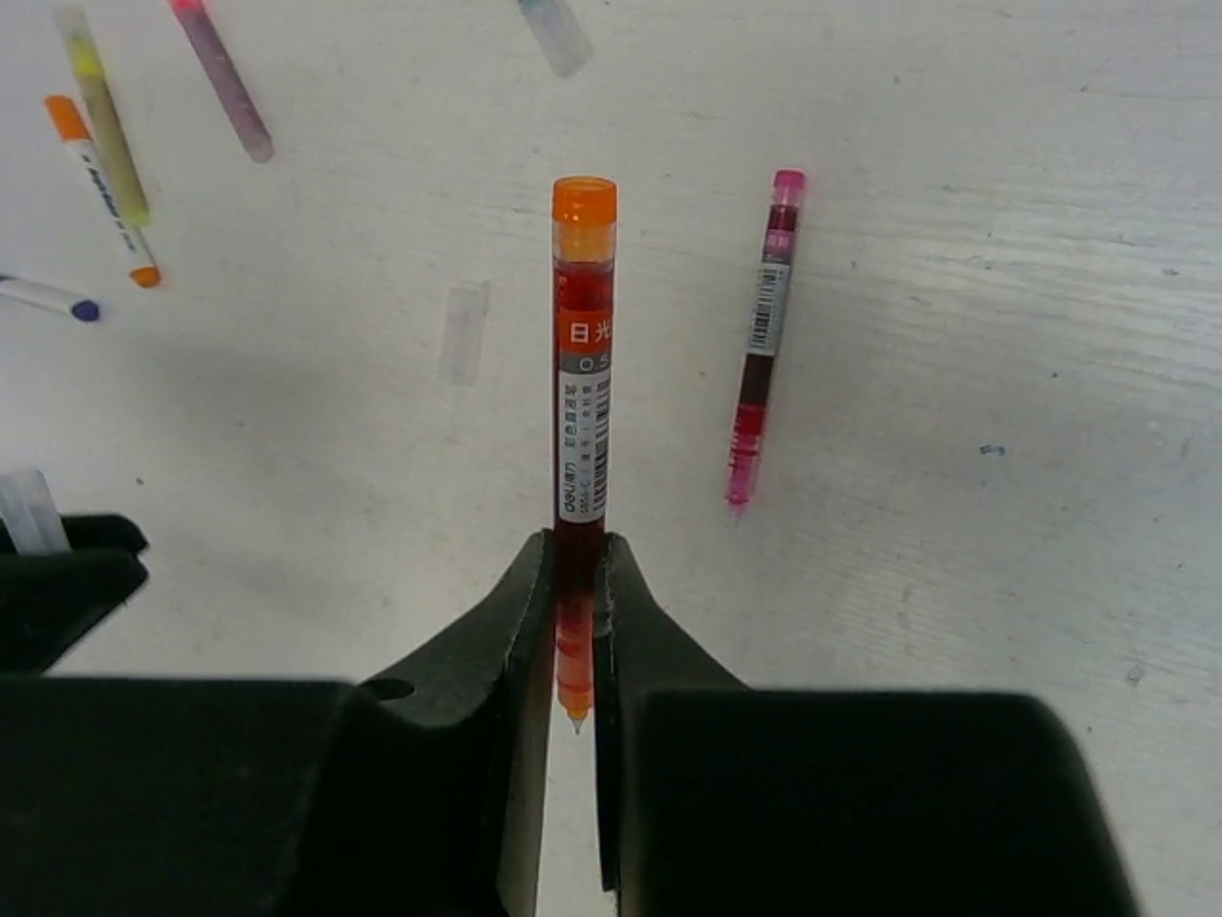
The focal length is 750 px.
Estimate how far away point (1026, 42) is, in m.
0.207
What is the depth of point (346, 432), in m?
0.356
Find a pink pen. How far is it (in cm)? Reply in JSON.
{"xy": [791, 182], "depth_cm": 23.7}
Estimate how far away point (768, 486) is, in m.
0.262
